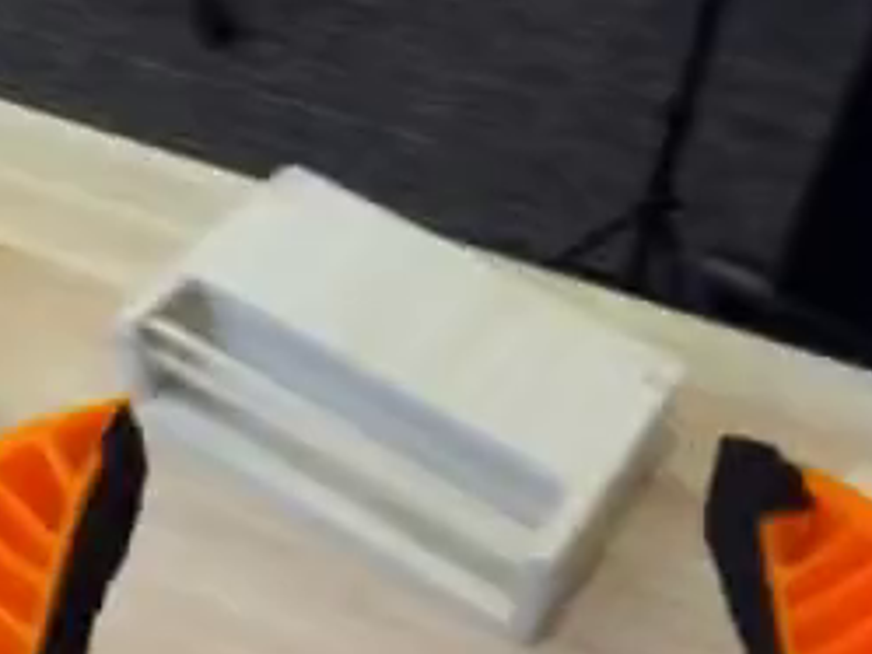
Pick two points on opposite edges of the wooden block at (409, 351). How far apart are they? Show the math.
True size ≈ 12.2 cm
Edges: (314, 519), (468, 248)
Size in pixels = √((468 − 314)² + (519 − 248)²) = 312 px
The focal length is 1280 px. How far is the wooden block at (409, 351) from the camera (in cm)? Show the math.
Distance from the camera = focal length × true size / size in pixels = 1280 × 12.2 / 312 = 50.1 cm
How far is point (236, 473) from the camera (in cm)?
49.4
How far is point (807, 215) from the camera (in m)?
1.596
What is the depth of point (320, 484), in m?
0.484
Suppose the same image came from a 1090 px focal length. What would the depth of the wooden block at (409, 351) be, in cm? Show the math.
Distance from the camera = focal length × true size / size in pixels = 1090 × 12.2 / 312 = 42.6 cm
